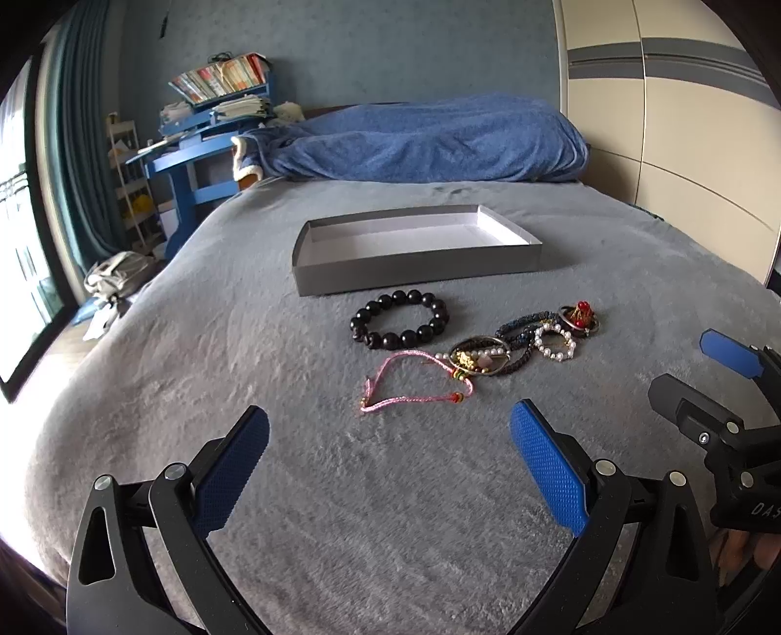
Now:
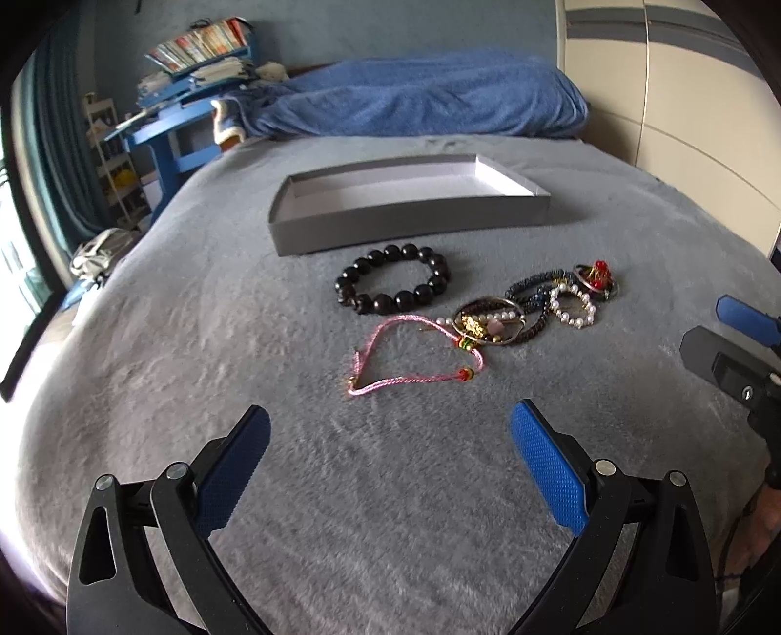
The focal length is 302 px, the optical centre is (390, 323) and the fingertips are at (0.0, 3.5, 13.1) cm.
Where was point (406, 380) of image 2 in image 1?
[408, 399]
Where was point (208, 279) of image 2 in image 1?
[234, 312]
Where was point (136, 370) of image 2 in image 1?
[167, 385]
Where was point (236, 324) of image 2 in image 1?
[262, 353]
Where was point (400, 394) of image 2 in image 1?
[403, 413]
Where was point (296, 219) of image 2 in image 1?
[316, 264]
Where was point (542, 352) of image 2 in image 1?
[524, 381]
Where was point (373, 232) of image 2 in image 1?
[384, 278]
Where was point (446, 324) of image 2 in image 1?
[443, 358]
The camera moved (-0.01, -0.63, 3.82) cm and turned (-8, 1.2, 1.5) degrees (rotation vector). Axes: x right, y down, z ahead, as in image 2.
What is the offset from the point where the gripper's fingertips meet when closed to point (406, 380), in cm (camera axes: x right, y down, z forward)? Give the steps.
Match in image 1: (408, 399)
Lens distortion: too large to triangulate
Depth ≈ 16.4 cm
Right of the camera = (x - centre x) × depth / focal length = (406 - 390) × 16.4 / 302 = 0.9 cm
Down from the camera = (y - centre y) × depth / focal length = (380 - 323) × 16.4 / 302 = 3.1 cm
Offset = (right, down, depth) - fingertips = (0.9, 3.1, 16.4) - (0.0, 3.5, 13.1) = (0.9, -0.4, 3.3) cm
Between the fingers? no
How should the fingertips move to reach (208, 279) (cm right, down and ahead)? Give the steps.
Match in image 1: (234, 312)
Lens distortion: too large to triangulate
Depth ≈ 25.8 cm
Right of the camera ≈ -18.2 cm
Down from the camera ≈ -4.3 cm
Offset = (right, down, depth) - fingertips = (-18.2, -4.3, 25.8) - (0.0, 3.5, 13.1) = (-18.2, -7.8, 12.7) cm
Between the fingers? no
